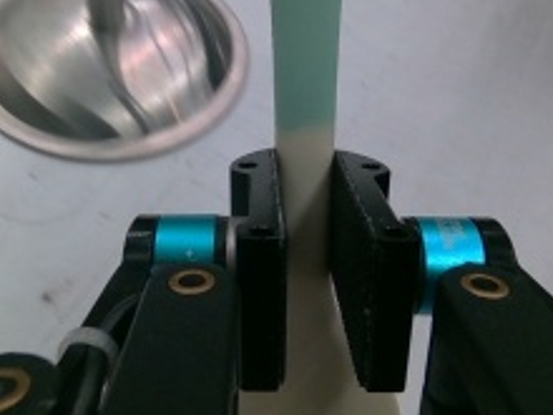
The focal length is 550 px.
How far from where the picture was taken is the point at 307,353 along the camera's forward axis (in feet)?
0.320

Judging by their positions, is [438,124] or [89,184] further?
[438,124]

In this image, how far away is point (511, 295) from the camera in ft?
0.228

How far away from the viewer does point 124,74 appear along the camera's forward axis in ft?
0.893

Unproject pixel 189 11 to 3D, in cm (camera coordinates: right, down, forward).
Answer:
(-5.0, -11.3, 30.5)

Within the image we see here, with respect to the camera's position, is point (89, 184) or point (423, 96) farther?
point (423, 96)

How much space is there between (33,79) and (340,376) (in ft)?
0.753

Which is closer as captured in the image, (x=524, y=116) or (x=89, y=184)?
(x=89, y=184)

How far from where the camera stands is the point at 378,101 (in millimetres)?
302

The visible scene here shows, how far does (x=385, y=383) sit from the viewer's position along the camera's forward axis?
0.268 ft

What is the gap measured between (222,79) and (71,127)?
82 millimetres

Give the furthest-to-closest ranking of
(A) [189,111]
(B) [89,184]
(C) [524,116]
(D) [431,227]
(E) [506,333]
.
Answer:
(C) [524,116] → (A) [189,111] → (B) [89,184] → (D) [431,227] → (E) [506,333]

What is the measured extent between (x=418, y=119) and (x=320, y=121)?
0.710ft

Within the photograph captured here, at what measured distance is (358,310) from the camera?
0.086 m

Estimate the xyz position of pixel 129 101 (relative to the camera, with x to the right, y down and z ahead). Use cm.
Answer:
(-7.3, -5.3, 26.6)

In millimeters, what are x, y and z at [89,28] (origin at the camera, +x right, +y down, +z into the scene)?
(-100, -95, 281)

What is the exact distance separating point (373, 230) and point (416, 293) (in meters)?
0.011

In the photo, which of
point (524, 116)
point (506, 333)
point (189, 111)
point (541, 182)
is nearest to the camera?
point (506, 333)

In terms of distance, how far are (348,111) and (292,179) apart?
200 millimetres

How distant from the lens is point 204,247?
0.261 feet

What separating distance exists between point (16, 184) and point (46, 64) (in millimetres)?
69

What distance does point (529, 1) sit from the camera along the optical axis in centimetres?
37.3

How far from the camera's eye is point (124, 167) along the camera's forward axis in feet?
0.831
